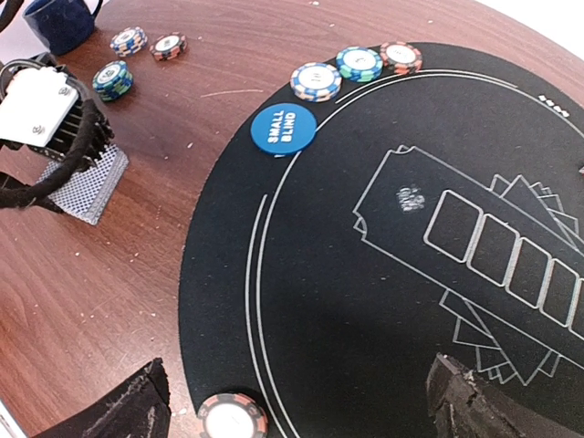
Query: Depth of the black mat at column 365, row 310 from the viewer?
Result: 17.7 cm.
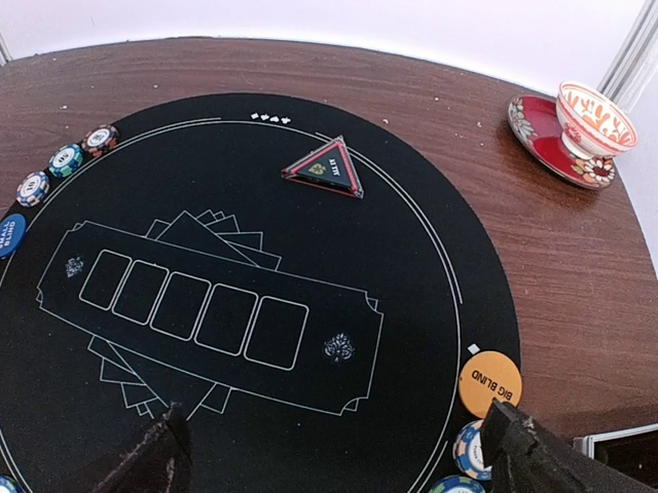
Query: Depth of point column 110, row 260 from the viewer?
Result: 23.6 cm.
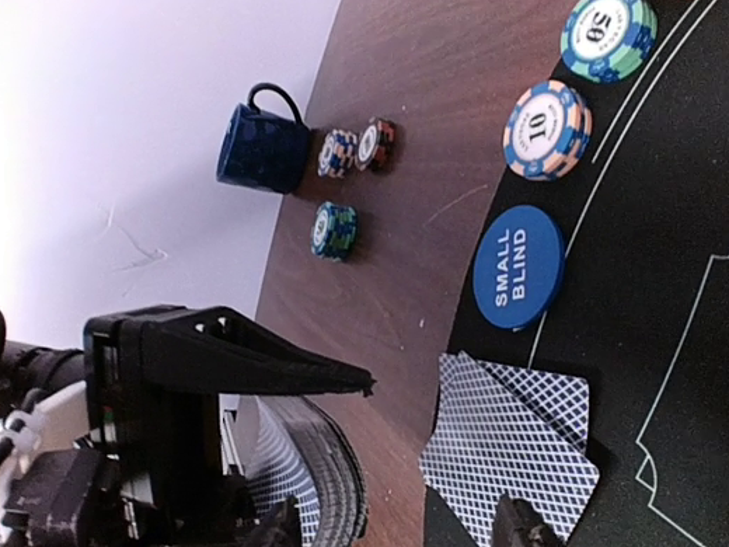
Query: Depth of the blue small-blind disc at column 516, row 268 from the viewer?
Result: 17.6 cm.
